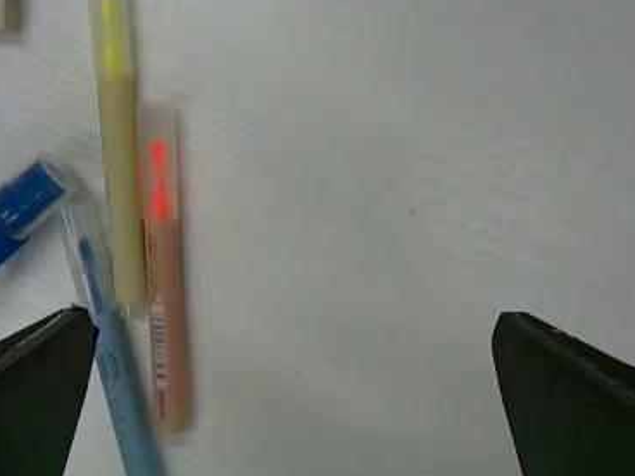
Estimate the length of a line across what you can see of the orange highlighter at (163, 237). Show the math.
Actual size ≈ 11.6 cm
Edges: (155, 105), (175, 434)
Size in pixels = √((175 - 155)² + (434 - 105)²) = 330 px
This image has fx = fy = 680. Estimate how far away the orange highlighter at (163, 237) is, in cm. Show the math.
Depth = focal length × actual size / size in pixels = 680 × 11.6 / 330 = 23.9 cm
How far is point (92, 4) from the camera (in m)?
0.22
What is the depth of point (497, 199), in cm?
23.1
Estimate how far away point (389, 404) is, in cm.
24.3
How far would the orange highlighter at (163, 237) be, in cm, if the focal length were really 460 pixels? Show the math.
Depth = focal length × actual size / size in pixels = 460 × 11.6 / 330 = 16.2 cm
